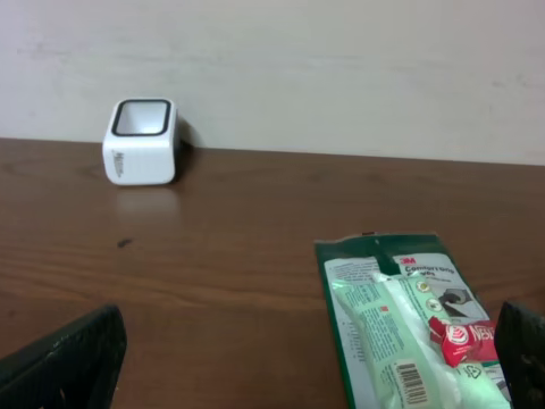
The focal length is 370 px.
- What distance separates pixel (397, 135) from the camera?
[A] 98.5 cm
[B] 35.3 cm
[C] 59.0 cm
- [C]
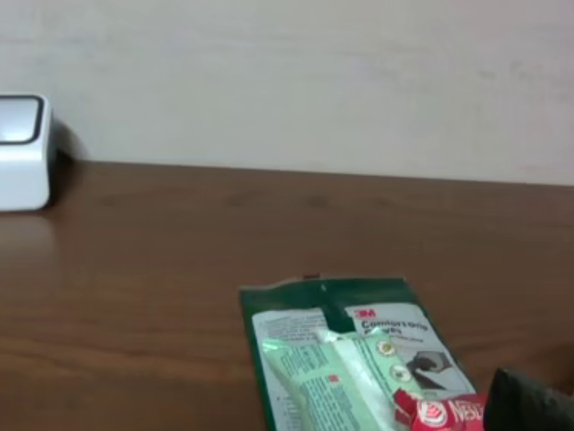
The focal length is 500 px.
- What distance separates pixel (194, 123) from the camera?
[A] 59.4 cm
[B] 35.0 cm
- [A]
